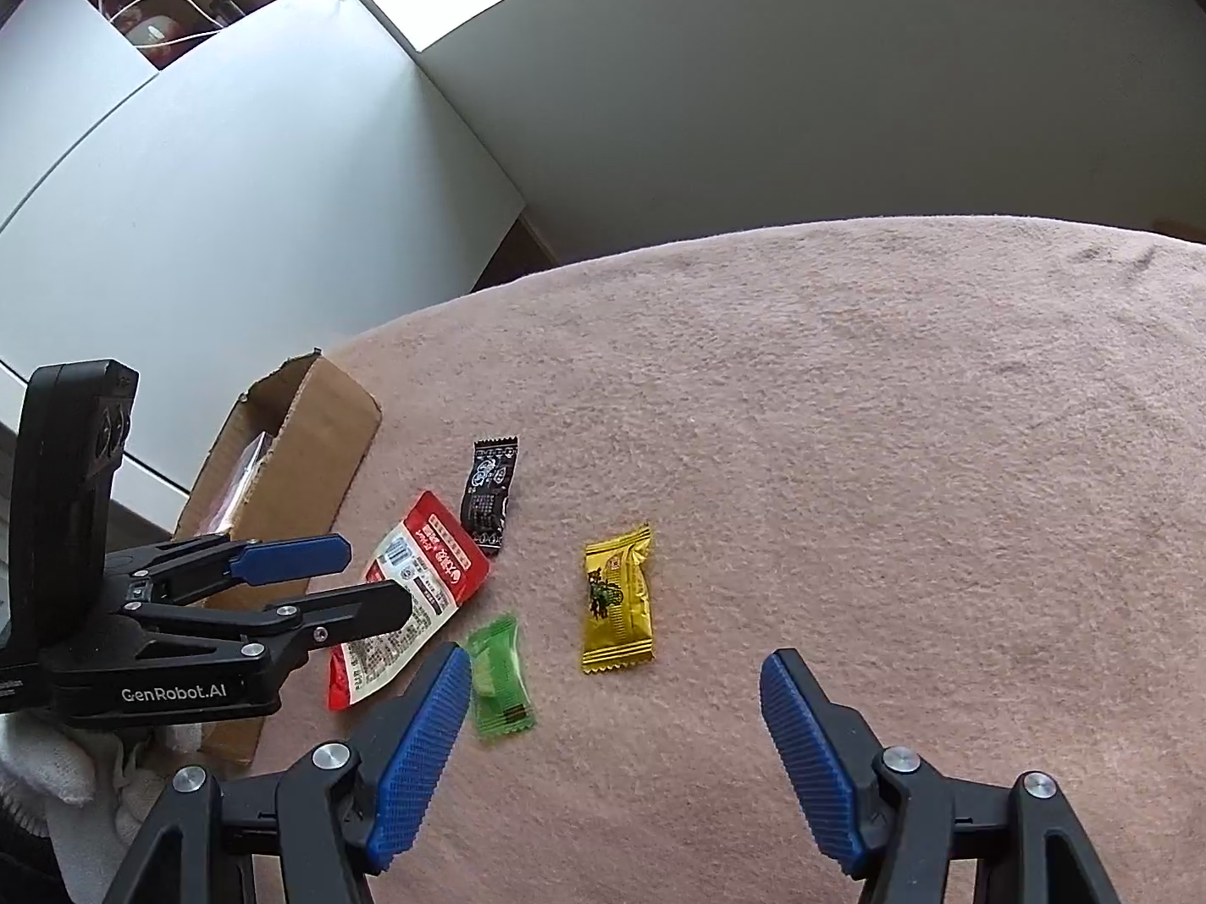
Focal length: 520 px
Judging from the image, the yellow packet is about 46 millimetres long.
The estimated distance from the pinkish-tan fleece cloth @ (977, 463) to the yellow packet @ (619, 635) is 132 millimetres.
